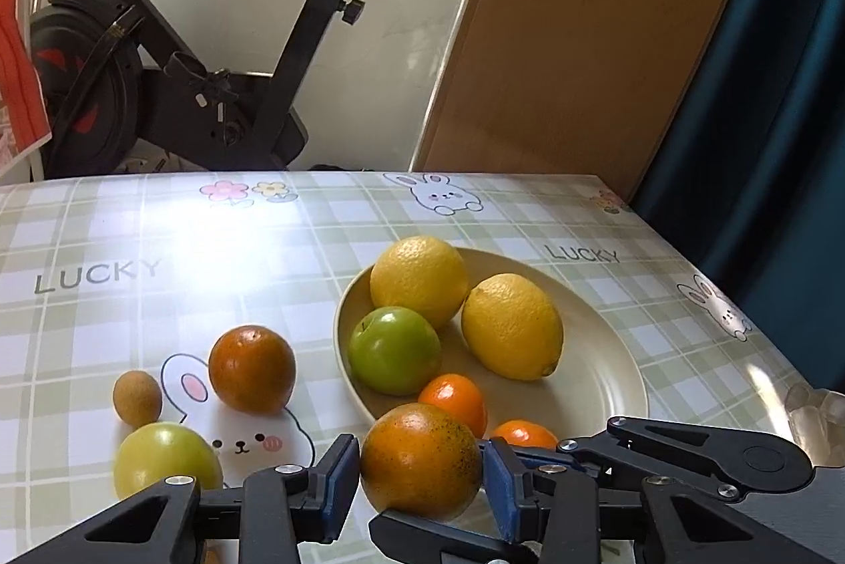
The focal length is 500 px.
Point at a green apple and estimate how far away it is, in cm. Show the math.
Location: (394, 349)
Opposite edges: (352, 331), (438, 371)
Size in the image = √((438 - 352)² + (371 - 331)²) = 95 px
True size ≈ 4.8 cm
Depth = focal length × true size / size in the image = 500 × 4.8 / 95 = 25.3 cm
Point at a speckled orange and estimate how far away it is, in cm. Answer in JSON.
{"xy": [419, 459], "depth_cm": 13.7}
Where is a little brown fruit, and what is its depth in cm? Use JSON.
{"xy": [137, 399], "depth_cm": 20.3}
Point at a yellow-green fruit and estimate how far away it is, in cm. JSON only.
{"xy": [164, 459], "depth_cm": 16.3}
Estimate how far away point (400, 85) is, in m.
1.185
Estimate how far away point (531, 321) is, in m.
0.266
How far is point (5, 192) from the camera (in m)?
0.310
